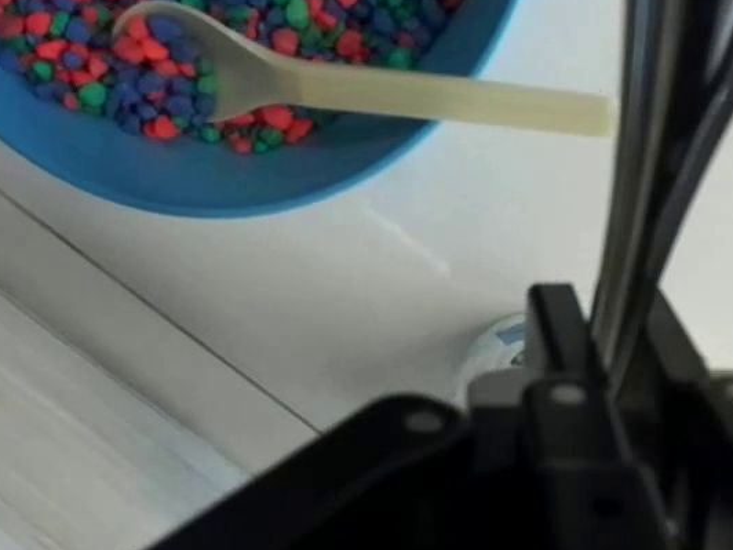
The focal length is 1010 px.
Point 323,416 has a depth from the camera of 0.362 meters.
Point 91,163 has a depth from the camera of 0.282 meters.
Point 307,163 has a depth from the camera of 0.277 meters.
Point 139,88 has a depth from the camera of 0.284 meters.
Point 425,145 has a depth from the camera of 0.324 meters.
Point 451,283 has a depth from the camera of 0.337 meters.
